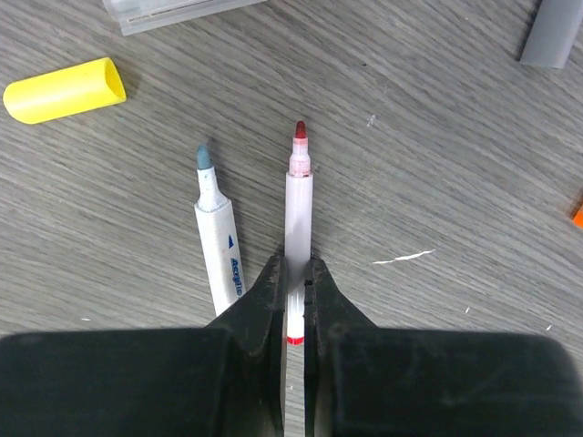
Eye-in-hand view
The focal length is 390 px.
From the viewpoint of this photo, the surface at x=425, y=38 is 0.120 m away.
Straight-line distance, the surface at x=291, y=359 to the surface at x=140, y=72: 0.100 m.
The surface at x=140, y=72 sits 0.119 m from the camera.
Relative to the camera, the surface at x=291, y=359 sits at a depth of 0.125 m.
Along the camera's viewing axis, the surface at x=236, y=53 is 0.119 m out.
